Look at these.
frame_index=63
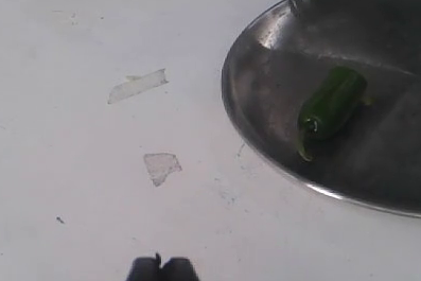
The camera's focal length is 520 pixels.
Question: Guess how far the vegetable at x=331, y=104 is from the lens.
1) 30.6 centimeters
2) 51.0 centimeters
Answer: 1) 30.6 centimeters

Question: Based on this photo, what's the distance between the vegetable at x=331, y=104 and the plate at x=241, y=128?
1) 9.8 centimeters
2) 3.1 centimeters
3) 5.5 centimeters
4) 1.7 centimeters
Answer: 3) 5.5 centimeters

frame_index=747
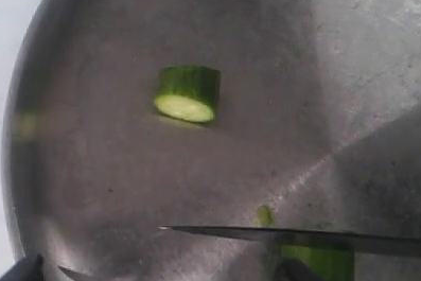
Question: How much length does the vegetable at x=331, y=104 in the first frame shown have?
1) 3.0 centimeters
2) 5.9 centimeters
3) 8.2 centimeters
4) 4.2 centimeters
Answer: 2) 5.9 centimeters

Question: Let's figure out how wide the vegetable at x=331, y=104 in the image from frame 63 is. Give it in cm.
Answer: 2.5 centimeters

